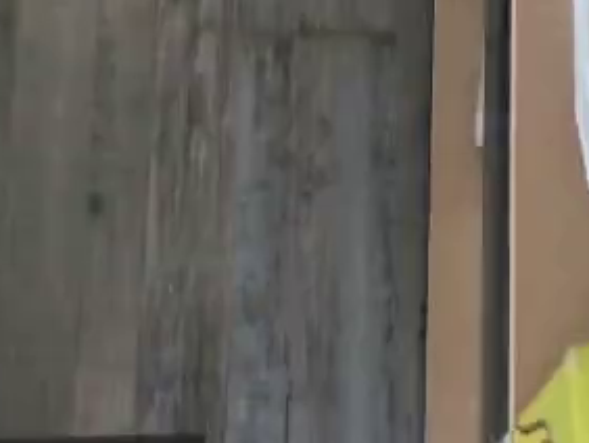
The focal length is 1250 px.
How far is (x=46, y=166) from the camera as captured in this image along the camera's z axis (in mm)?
1071

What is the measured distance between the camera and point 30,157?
3.524 ft

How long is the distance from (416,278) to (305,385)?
0.125 metres

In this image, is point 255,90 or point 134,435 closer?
point 134,435

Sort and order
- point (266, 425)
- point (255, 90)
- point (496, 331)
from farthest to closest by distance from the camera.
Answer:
point (255, 90)
point (266, 425)
point (496, 331)

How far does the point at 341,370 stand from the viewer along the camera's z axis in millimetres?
1007

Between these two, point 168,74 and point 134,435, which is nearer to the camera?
point 134,435

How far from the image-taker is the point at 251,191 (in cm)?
105.4

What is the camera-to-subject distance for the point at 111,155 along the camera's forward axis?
1.070m

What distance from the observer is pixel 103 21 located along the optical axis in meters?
1.104

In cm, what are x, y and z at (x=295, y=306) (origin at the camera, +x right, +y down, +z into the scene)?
(0.0, 6.8, 102.5)

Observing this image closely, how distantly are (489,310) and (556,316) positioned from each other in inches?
1.45

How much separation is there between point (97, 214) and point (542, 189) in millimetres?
797

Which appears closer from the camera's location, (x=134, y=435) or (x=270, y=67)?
(x=134, y=435)

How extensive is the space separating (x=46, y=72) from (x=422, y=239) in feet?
1.121

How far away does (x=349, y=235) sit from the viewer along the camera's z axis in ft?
3.407

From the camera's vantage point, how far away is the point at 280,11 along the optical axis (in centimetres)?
109.6

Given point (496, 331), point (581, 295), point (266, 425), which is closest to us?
point (581, 295)

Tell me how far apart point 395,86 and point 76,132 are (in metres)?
0.266

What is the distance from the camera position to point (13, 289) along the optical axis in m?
1.044

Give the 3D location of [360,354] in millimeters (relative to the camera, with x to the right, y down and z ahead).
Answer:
(52, 107, 1010)

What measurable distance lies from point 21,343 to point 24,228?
94 mm

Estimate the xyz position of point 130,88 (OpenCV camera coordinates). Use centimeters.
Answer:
(-13.4, -10.9, 108.5)
